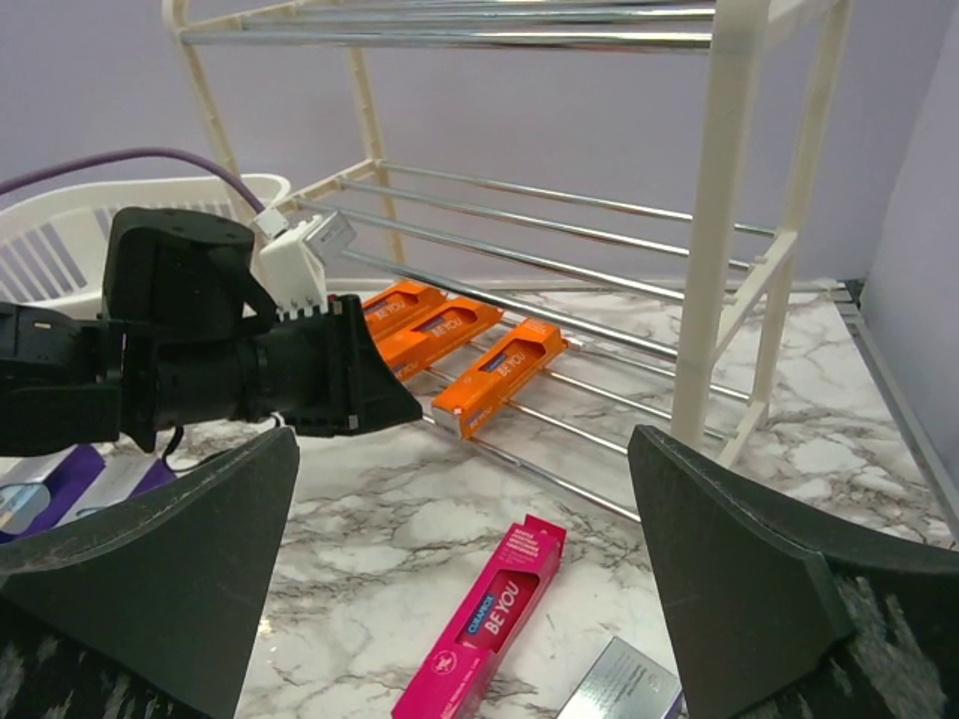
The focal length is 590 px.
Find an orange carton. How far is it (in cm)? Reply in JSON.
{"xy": [501, 373], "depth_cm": 54.9}
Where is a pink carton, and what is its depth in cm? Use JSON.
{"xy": [447, 688], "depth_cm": 35.4}
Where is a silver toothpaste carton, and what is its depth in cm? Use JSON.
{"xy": [624, 688], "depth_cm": 34.0}
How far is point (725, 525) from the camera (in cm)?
8.9
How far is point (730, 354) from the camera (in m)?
0.627
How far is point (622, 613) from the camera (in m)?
0.415
